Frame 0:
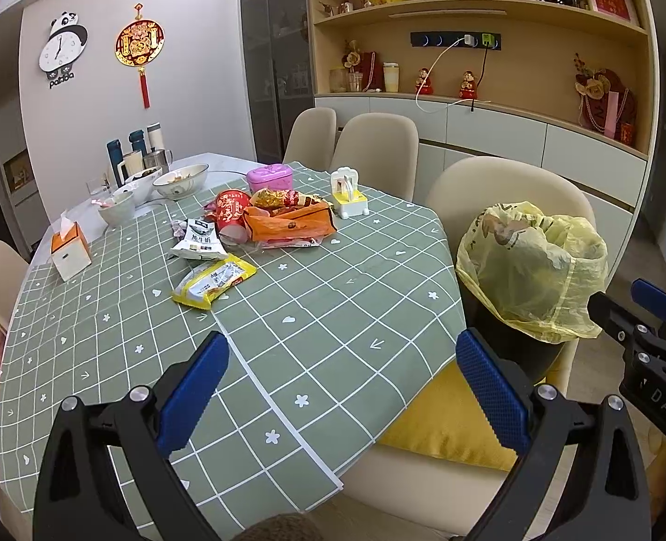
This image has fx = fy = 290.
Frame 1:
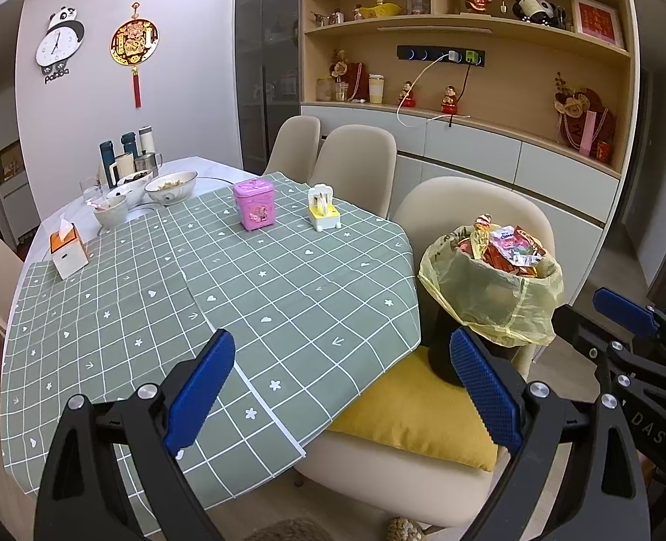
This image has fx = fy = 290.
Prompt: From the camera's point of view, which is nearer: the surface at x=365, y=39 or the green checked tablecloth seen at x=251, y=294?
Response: The closer one is the green checked tablecloth seen at x=251, y=294.

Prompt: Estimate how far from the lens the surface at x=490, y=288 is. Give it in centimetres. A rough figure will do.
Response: The depth is 39 centimetres.

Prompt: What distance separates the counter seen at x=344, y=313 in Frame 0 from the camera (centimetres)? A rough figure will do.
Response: Maybe 33 centimetres.

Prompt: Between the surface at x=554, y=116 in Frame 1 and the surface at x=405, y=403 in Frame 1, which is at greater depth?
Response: Looks like the surface at x=554, y=116 in Frame 1.

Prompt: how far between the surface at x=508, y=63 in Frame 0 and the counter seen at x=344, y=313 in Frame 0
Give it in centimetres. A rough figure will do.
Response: I get 133 centimetres.

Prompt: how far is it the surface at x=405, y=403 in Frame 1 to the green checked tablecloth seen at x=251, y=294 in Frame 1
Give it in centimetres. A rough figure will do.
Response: Approximately 35 centimetres.

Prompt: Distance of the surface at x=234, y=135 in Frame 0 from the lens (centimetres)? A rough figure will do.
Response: It's 204 centimetres away.

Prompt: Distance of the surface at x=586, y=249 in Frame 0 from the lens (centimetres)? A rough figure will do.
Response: Its depth is about 34 centimetres.

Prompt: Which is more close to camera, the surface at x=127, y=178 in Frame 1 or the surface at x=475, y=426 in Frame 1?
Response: Going with the surface at x=475, y=426 in Frame 1.

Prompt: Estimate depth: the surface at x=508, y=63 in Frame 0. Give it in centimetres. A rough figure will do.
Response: About 84 centimetres from the camera.

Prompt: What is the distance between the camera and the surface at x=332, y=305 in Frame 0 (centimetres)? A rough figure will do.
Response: 35 centimetres from the camera.

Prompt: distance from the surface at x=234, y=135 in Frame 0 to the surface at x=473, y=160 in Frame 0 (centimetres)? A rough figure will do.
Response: Roughly 208 centimetres.

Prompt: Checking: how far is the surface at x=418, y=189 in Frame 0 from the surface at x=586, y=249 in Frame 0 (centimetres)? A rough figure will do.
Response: 98 centimetres

